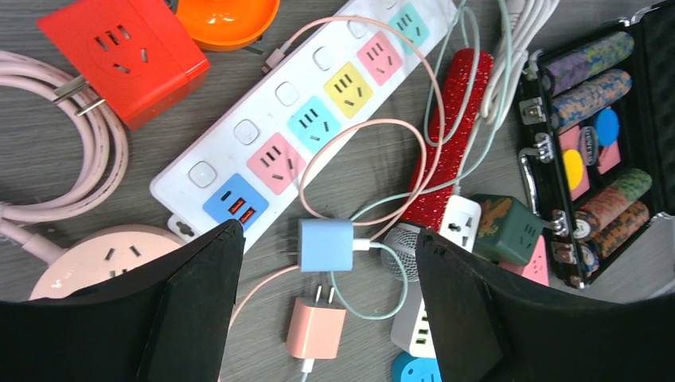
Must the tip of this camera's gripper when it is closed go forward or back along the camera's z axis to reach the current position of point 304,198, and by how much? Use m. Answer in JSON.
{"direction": "forward", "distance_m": 0.119}

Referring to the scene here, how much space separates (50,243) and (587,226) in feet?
1.729

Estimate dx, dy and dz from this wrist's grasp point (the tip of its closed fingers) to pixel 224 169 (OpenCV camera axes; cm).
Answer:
(-7.4, -3.4, 8.6)

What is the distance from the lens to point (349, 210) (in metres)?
0.316

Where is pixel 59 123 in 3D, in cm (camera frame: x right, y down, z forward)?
(-17.8, -4.3, 21.7)

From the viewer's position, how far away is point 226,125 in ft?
0.769

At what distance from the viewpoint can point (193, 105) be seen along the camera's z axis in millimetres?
252

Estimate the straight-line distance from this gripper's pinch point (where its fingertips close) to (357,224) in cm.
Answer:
16.2

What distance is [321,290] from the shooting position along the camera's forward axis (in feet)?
1.009

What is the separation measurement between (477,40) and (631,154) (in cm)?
36.6

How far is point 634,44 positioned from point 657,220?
1.078 ft

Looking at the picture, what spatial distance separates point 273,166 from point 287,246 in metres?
0.076

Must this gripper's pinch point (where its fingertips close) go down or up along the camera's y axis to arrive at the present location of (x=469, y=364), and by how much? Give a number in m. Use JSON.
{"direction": "down", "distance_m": 0.028}

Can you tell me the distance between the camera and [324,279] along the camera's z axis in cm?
30.8

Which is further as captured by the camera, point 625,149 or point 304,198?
point 625,149

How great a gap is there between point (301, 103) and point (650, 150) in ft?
1.715

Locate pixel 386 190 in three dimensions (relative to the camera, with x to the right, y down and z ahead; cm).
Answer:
(4.7, -0.1, 33.3)

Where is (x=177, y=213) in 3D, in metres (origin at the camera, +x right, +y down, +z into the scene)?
(-0.104, 0.014, 0.224)

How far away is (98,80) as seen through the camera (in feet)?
0.581

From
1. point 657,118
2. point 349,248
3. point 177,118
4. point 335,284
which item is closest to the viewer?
point 177,118

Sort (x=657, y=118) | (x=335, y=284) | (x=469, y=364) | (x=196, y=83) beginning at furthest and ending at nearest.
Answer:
(x=657, y=118) → (x=335, y=284) → (x=196, y=83) → (x=469, y=364)

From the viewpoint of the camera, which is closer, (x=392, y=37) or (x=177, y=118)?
(x=177, y=118)

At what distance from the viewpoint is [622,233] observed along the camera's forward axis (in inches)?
17.94

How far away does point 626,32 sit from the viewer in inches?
17.36

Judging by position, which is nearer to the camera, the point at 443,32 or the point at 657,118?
the point at 443,32

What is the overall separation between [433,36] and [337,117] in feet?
0.414

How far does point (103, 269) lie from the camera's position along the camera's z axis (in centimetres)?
20.8
